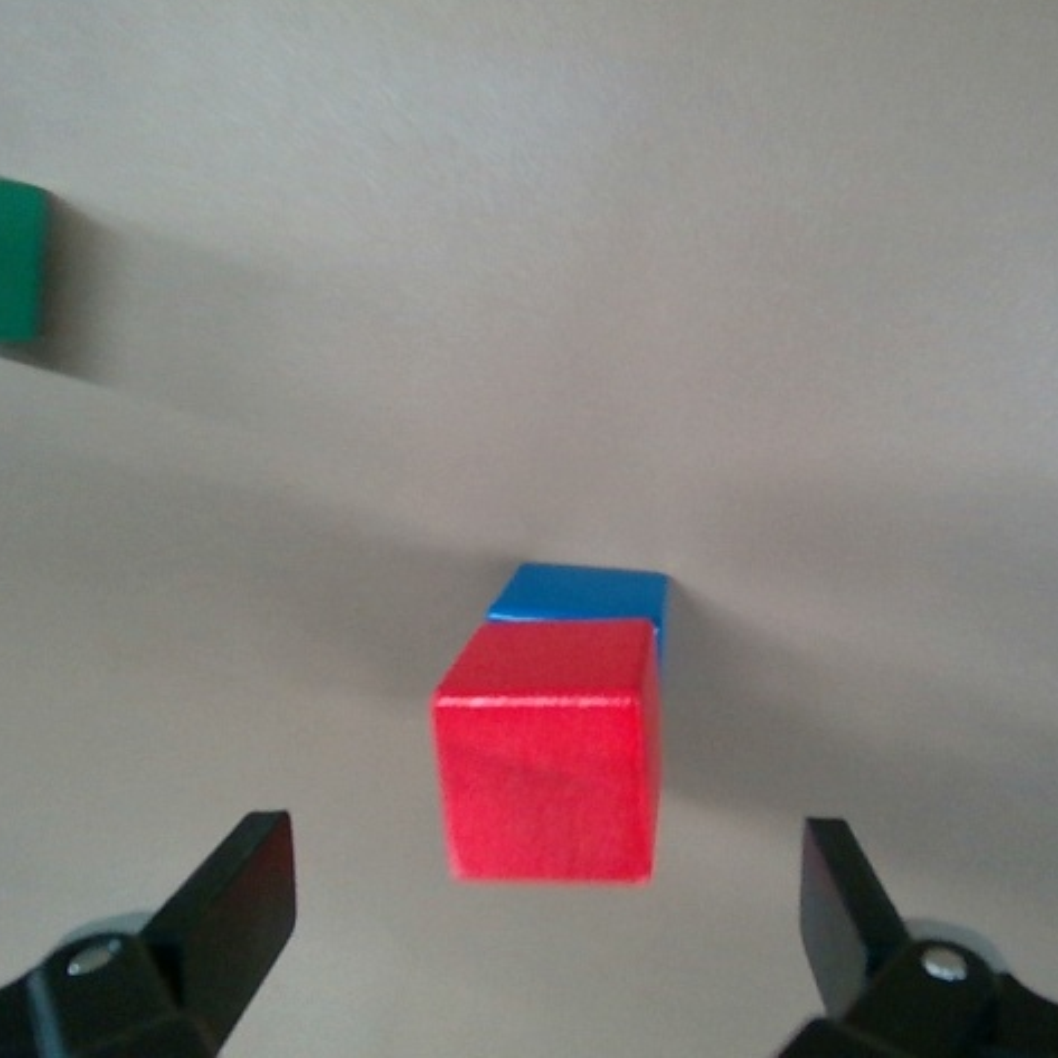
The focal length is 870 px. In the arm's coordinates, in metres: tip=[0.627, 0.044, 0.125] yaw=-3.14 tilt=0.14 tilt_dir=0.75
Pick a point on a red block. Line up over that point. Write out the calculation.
Red block: pixel (549, 781)
Going straight down, the gripper lands at: (586, 737)
Gap right in the picture ~ -0.009 m
Gap up in the picture ~ -0.012 m
Picture right, in the arm's axes = (cos(yaw), sin(yaw)) = (cos(-3.14), sin(-3.14)) = (-1.000, -0.002)
Picture up, in the arm's axes = (-sin(yaw), cos(yaw)) = (0.002, -1.000)
Move = gap right * picture right + gap up * picture up = -0.009 * (-1.000, -0.002) + (-0.012) * (0.002, -1.000) = (0.009, 0.012) m
Target = tip + move = (0.627, 0.044) + (0.009, 0.012) = (0.636, 0.056) m
Distance to move = sqrt(0.009**2 + 0.012**2) = 0.015 m
Lined up before the move (within 0.02 m)? 0.015 < 0.02, so yes
